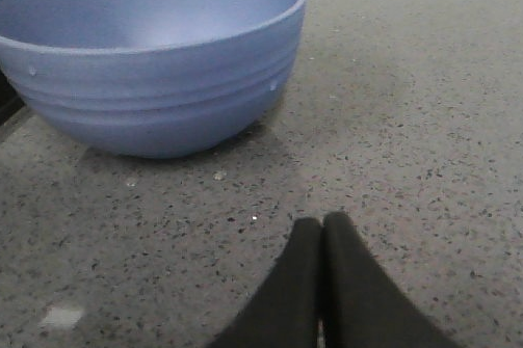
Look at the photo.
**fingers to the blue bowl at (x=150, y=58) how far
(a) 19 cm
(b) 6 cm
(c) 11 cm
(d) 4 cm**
(c)

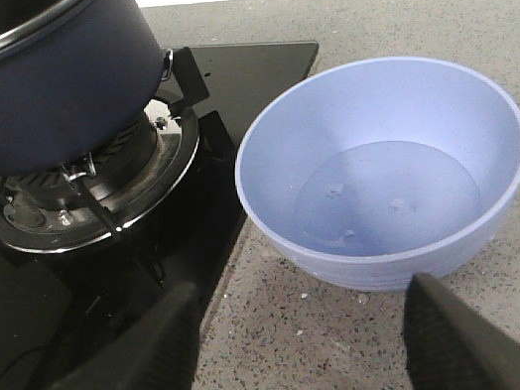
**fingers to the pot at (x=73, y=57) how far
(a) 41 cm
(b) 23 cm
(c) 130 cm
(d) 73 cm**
(b)

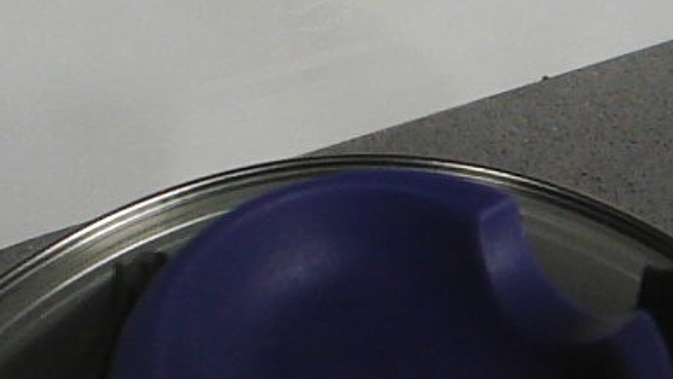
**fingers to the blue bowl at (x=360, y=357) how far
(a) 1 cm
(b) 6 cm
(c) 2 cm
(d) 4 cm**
(c)

